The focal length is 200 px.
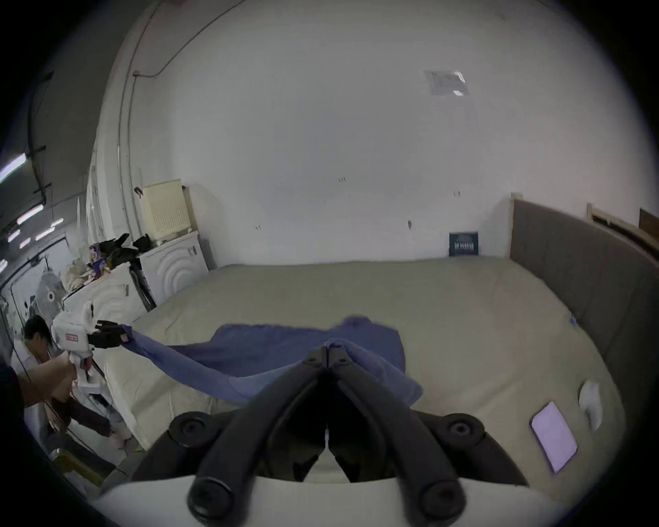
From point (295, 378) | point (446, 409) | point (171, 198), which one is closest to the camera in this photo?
point (295, 378)

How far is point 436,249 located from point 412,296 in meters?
0.481

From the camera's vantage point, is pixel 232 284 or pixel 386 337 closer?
pixel 386 337

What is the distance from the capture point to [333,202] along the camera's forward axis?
3.525 feet

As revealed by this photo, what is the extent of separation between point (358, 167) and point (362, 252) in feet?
1.571

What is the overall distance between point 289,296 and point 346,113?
98.5cm

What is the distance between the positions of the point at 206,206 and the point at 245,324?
4.156ft

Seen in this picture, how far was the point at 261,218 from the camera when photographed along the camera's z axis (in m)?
1.268

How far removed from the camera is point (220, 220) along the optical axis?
1.408 m

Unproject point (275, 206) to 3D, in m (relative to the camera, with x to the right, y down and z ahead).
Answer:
(-0.349, -0.376, 1.199)

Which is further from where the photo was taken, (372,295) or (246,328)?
(372,295)

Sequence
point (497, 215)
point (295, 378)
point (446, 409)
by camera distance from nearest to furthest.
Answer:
point (295, 378), point (446, 409), point (497, 215)

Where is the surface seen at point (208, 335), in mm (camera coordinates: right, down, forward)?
(-455, 267, 611)

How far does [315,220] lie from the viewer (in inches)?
45.23

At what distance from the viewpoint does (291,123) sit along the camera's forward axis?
3.122 ft

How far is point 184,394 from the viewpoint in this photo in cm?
36.0

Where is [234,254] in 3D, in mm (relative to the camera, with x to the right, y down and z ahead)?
(-781, -82, 1490)

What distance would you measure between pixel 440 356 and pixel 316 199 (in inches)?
38.87

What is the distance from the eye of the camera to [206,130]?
3.680 ft

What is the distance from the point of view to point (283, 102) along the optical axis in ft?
2.974

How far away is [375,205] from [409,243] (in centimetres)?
28.1

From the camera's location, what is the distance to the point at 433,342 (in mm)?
436
